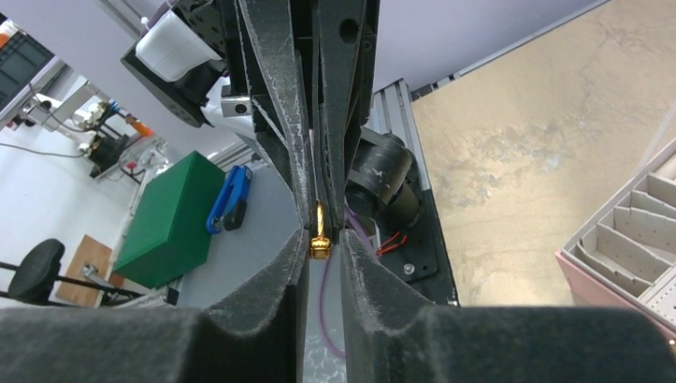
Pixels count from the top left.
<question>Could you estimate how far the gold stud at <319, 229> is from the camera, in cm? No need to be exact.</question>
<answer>15 centimetres.</answer>
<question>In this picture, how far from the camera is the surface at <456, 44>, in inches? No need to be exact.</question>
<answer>27 inches.</answer>
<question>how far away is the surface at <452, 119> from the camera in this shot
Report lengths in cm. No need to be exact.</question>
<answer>62 centimetres.</answer>
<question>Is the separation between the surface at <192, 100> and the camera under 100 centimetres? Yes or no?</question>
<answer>Yes.</answer>
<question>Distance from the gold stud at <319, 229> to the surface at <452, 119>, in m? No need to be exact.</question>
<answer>0.52 metres.</answer>
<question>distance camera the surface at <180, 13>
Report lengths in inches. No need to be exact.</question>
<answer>12 inches.</answer>
